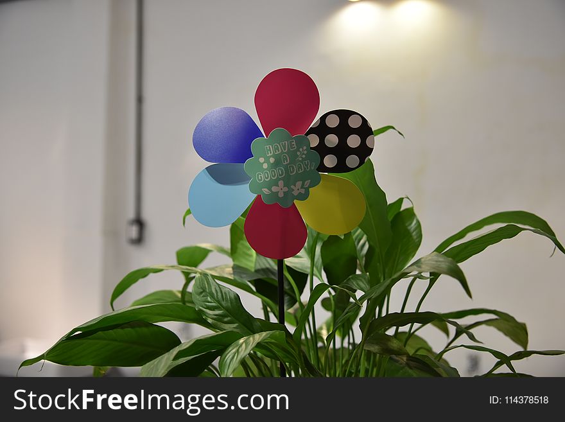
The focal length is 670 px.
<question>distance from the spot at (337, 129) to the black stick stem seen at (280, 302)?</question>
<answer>Straight-line distance, the spot at (337, 129) to the black stick stem seen at (280, 302): 7.9 in.</answer>
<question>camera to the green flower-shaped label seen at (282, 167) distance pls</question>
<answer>The depth of the green flower-shaped label seen at (282, 167) is 28.2 in.</answer>
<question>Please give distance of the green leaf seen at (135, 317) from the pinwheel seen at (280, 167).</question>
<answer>Between the green leaf seen at (135, 317) and the pinwheel seen at (280, 167), the distance is 8.9 in.</answer>
